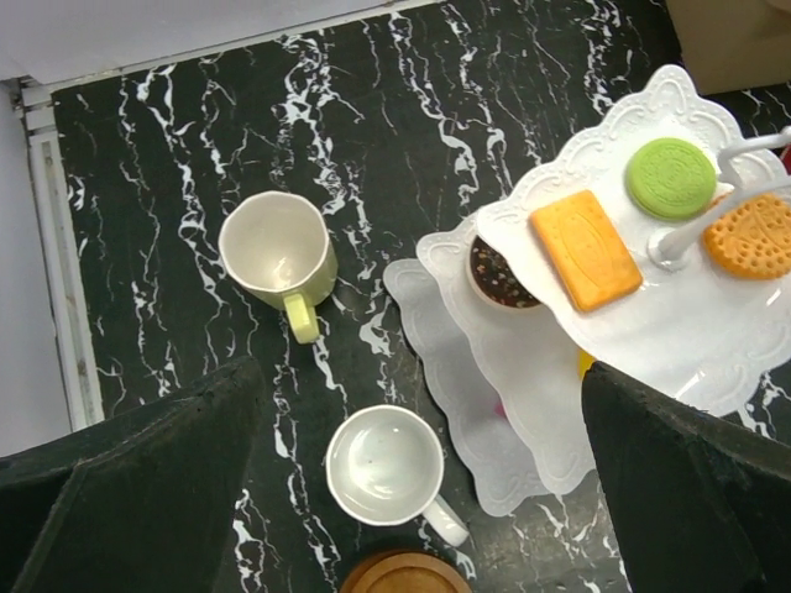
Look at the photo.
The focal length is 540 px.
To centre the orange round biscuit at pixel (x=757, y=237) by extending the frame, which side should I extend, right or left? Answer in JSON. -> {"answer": "right"}
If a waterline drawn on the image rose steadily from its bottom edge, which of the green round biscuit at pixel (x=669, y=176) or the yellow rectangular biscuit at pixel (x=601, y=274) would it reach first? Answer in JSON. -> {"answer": "the yellow rectangular biscuit"}
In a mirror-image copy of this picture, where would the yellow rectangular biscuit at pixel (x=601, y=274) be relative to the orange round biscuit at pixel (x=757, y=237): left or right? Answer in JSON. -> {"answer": "right"}
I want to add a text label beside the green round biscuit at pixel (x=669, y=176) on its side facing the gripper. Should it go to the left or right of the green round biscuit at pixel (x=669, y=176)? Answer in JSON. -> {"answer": "left"}
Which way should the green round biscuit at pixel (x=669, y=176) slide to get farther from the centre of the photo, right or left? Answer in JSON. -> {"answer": "right"}
